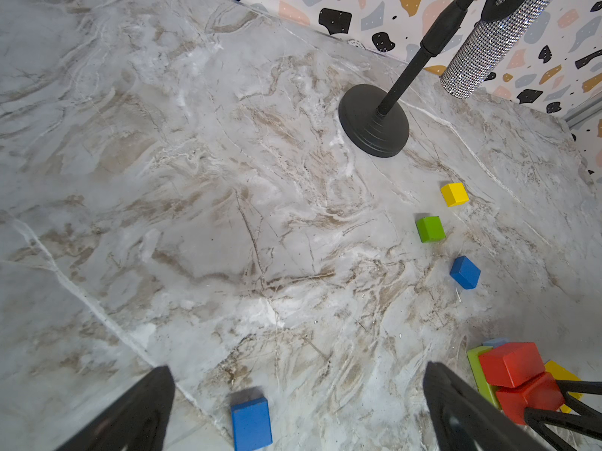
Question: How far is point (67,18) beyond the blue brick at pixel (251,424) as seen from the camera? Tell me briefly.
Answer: About 8.8cm.

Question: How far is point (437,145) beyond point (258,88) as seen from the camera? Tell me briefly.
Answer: About 8.8cm.

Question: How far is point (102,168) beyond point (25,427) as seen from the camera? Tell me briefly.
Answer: About 7.6cm.

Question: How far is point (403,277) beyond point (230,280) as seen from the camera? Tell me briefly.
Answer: About 6.9cm.

